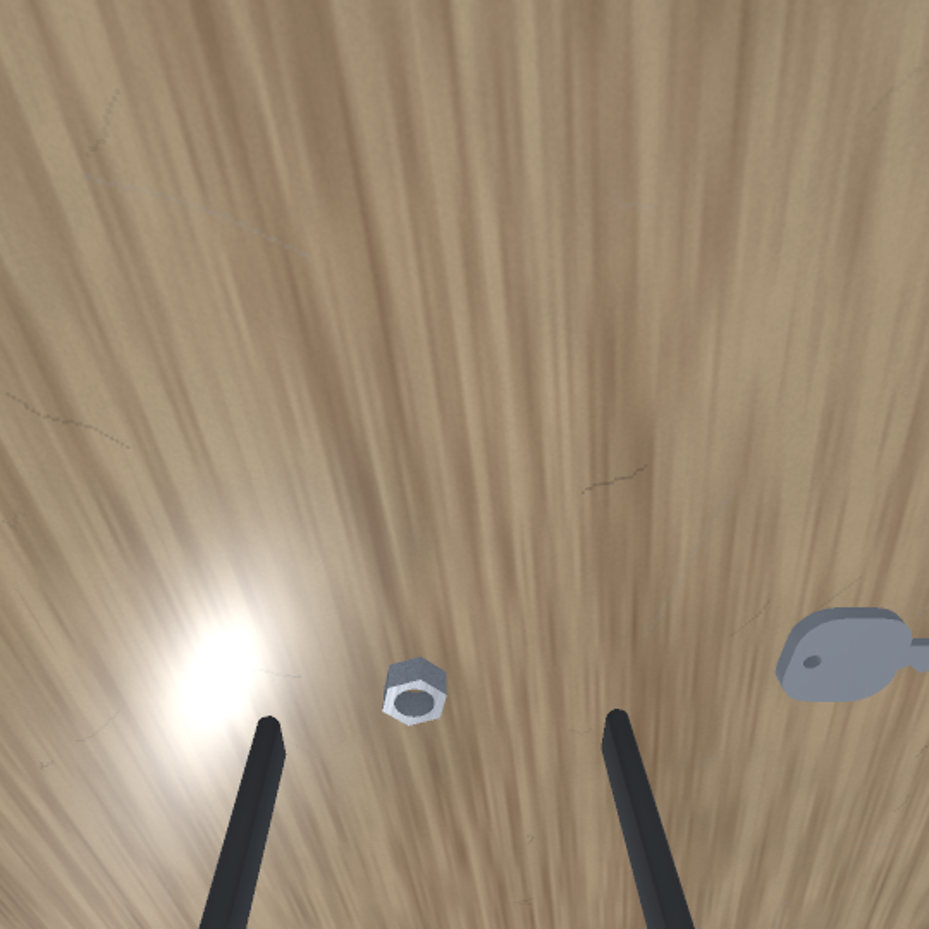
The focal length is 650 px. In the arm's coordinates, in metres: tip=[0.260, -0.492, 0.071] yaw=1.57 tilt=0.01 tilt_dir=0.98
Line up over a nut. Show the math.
Nut: at (415, 701)
Going straight down, the gripper lands at: (443, 706)
Offset right in the picture ~ -0.006 m
Offset up in the picture ~ -0.003 m
Picture right, in the arm's axes = (cos(yaw), sin(yaw)) = (cos(1.57), sin(1.57)) = (0.001, 1.000)
Picture up, in the arm's axes = (-sin(yaw), cos(yaw)) = (-1.000, 0.001)
Move = offset right * picture right + offset up * picture up = -0.006 * (0.001, 1.000) + (-0.003) * (-1.000, 0.001) = (0.003, -0.006) m
New position = tip + move = (0.260, -0.492) + (0.003, -0.006) = (0.263, -0.498) m
Length of the move = sqrt(0.003**2 + (-0.006)**2) = 0.007 m
Lined up before the move (within 0.02 m)? 0.007 < 0.02, so yes
